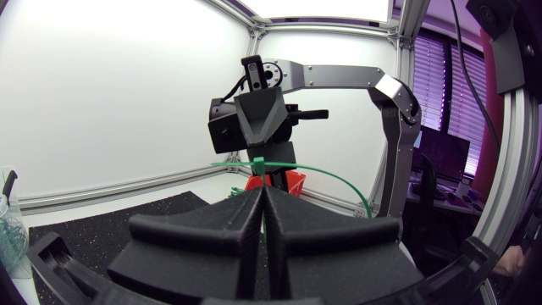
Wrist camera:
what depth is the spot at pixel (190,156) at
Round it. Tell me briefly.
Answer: In camera coordinates, the spot at pixel (190,156) has a depth of 79 centimeters.
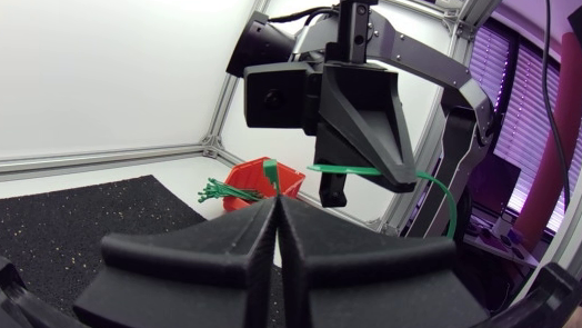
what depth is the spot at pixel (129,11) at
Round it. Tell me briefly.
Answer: In camera coordinates, the spot at pixel (129,11) has a depth of 43 centimeters.
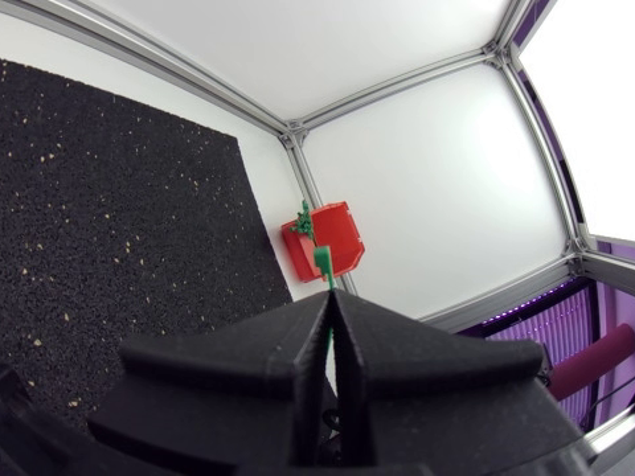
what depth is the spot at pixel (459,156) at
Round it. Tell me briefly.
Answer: In camera coordinates, the spot at pixel (459,156) has a depth of 80 centimeters.
